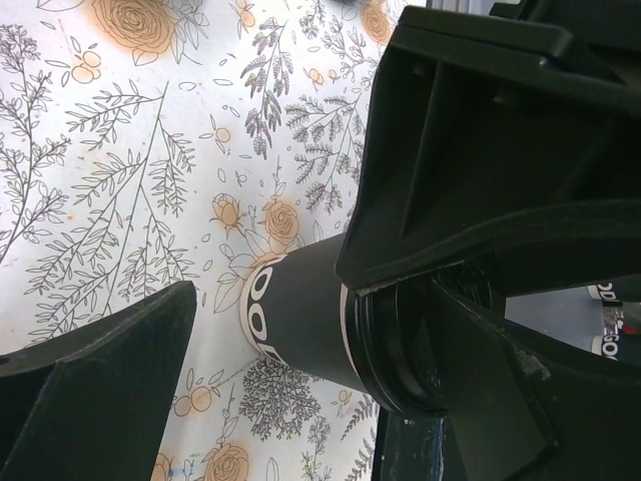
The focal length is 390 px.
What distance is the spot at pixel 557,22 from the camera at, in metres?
0.097 metres
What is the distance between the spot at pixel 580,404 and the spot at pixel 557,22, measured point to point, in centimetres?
9.0 centimetres
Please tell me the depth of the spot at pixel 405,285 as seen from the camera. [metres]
0.139 metres
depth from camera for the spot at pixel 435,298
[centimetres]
13.6 centimetres
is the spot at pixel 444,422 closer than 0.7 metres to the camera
Yes
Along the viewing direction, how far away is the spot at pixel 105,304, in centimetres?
18.5 centimetres
